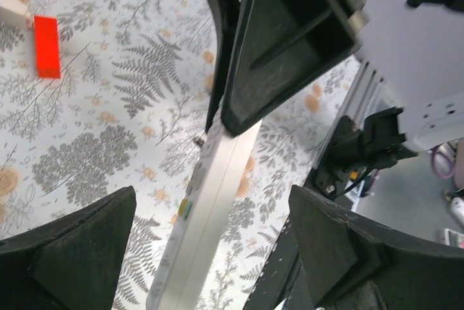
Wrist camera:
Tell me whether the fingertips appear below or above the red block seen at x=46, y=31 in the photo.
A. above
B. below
B
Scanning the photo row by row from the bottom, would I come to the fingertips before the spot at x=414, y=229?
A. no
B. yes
A
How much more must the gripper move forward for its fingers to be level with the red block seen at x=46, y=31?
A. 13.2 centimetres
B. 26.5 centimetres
B
